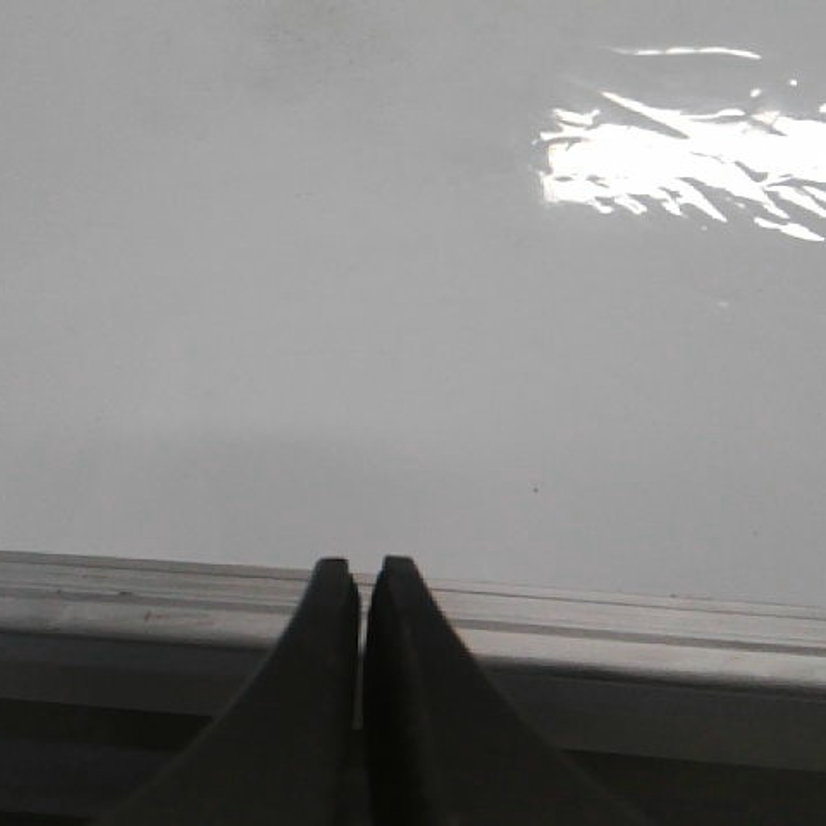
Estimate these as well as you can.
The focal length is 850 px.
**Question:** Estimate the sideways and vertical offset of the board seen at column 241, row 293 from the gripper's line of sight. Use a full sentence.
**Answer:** You point straight at the board seen at column 241, row 293 after moving 0.03 meters left and 0.01 meters up.

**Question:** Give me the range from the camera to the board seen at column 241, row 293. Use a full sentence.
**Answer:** As far as I can tell, the board seen at column 241, row 293 is 0.23 meters from the camera.

